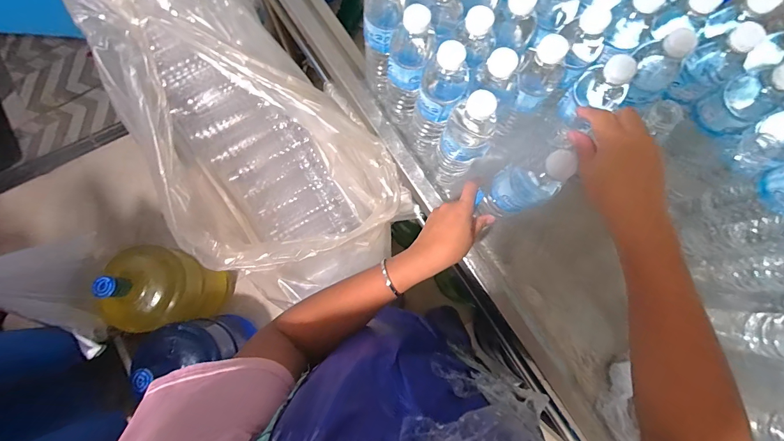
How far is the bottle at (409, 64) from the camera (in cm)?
50.5
